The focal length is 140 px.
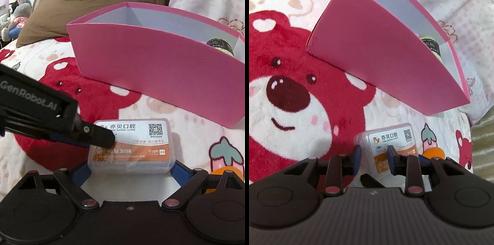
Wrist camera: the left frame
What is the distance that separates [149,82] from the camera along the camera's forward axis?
0.19 meters

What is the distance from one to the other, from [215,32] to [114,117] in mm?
292

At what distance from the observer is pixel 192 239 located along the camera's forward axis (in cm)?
3.1

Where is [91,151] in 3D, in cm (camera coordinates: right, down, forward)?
(-2.9, 2.6, 12.4)

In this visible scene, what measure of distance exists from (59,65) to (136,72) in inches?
8.03

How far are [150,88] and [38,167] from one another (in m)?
0.19

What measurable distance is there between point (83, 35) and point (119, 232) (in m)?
0.22

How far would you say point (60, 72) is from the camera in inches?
10.63

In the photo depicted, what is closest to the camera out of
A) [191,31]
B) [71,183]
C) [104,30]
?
[71,183]

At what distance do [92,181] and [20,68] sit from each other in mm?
406

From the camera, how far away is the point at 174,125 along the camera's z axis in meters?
0.18

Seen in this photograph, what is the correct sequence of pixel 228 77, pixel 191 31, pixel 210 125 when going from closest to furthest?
1. pixel 228 77
2. pixel 210 125
3. pixel 191 31

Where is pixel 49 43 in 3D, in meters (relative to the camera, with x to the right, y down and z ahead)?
(-0.262, -0.284, 0.394)

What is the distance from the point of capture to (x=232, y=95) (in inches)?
5.19

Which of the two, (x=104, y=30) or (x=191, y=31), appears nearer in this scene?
(x=104, y=30)

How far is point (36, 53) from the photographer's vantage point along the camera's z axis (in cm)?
36.1

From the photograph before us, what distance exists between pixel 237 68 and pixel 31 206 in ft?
0.66

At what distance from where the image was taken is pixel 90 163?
119 mm

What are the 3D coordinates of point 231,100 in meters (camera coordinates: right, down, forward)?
(0.139, -0.031, 0.138)

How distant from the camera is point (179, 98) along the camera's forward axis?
0.19 metres

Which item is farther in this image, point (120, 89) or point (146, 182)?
point (120, 89)

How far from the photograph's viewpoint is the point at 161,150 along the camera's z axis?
120 millimetres
